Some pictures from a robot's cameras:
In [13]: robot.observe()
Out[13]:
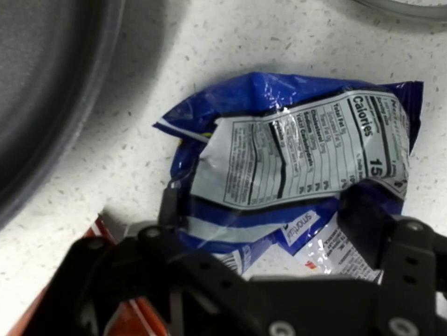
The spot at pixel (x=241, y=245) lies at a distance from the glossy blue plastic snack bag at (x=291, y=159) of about 0.044 meters.
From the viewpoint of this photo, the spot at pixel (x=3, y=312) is 0.185 meters away.
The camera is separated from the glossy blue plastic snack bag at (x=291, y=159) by 0.153 meters.
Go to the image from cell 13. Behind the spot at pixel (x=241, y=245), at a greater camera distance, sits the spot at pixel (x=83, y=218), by 0.031 meters.
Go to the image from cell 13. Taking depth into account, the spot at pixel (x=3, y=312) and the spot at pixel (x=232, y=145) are 0.162 meters apart.
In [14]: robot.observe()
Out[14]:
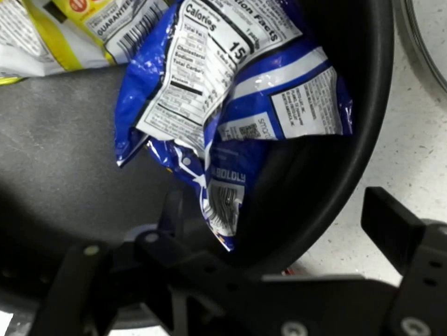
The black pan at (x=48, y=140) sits 0.214 meters from the camera.
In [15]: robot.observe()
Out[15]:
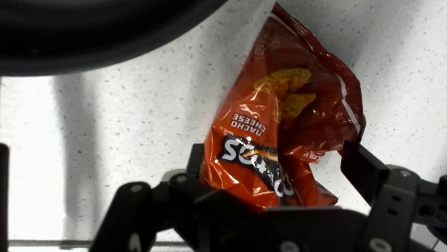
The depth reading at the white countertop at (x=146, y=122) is 0.198 meters.
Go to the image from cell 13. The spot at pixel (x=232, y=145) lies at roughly 0.150 meters from the camera.
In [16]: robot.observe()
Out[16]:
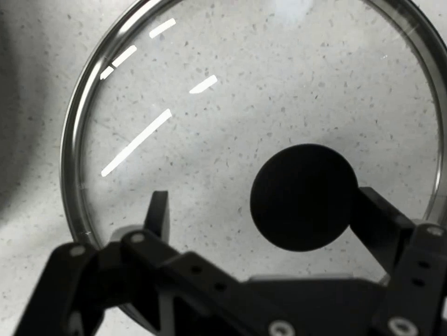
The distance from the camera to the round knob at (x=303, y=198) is 0.177 meters.
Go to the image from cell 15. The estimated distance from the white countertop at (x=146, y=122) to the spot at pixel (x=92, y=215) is 0.097 meters.
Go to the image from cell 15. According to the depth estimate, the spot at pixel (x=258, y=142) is 0.183 meters from the camera.
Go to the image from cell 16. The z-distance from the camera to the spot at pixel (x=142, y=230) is 0.115 meters.
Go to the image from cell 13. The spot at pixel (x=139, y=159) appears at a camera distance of 0.182 meters.
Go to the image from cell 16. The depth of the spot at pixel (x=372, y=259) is 0.274 meters.
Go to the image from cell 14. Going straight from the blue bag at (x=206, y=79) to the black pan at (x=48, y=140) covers 0.115 meters.
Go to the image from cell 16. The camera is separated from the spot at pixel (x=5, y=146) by 0.211 meters.
